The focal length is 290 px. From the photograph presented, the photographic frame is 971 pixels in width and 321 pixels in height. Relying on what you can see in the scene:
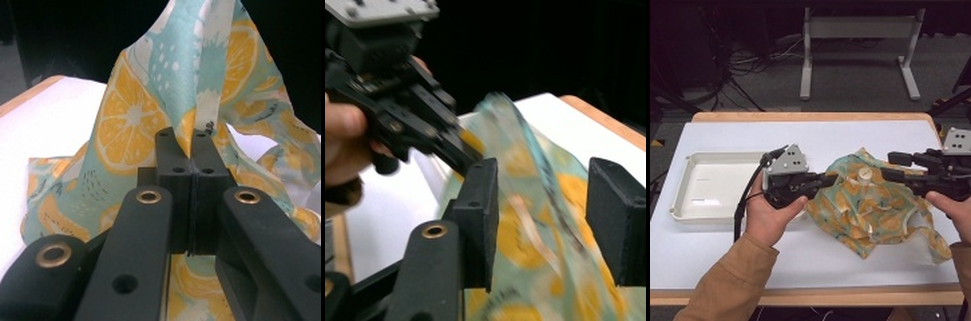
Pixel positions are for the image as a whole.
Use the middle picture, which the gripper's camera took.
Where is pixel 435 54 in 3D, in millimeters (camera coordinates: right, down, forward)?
(-199, -431, 1204)

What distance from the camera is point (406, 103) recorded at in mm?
235

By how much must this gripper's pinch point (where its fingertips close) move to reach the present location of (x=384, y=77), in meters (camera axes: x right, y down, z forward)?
(-0.096, -0.069, 0.115)

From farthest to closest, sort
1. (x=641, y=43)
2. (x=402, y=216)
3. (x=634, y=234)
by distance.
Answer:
(x=641, y=43) > (x=402, y=216) > (x=634, y=234)

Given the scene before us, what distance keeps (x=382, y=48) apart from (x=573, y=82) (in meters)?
1.56

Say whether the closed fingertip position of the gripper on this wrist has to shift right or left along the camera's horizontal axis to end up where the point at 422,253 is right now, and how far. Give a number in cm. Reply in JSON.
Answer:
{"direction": "left", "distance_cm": 3.4}

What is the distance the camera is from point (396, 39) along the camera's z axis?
0.21 metres

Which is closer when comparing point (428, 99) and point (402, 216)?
point (428, 99)

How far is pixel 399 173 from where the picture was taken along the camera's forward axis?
0.53 metres

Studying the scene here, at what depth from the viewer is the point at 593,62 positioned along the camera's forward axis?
1.43m

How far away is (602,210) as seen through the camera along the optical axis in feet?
0.28

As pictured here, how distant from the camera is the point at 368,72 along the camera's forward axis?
220 mm

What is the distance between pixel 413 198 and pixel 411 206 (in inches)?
0.68

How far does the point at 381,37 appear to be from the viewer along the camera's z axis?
0.681ft

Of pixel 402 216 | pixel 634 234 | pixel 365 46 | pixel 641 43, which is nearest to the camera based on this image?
pixel 634 234

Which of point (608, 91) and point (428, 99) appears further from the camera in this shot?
point (608, 91)

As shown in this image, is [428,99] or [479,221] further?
[428,99]

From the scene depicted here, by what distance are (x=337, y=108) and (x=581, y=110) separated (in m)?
0.58

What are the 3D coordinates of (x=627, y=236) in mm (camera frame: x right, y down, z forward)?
(36, 19, 70)

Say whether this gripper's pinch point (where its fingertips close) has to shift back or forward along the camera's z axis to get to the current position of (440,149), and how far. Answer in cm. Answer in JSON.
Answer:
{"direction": "forward", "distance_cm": 9.7}

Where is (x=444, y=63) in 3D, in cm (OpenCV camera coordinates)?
(-16.7, -40.6, 124.2)

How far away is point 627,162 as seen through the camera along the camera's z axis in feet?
1.61

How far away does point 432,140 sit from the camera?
205 millimetres

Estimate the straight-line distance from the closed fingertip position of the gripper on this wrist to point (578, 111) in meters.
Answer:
0.58

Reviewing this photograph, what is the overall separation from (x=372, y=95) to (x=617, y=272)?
0.647 feet

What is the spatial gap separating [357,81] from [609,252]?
20.4 cm

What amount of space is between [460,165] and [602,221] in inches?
5.29
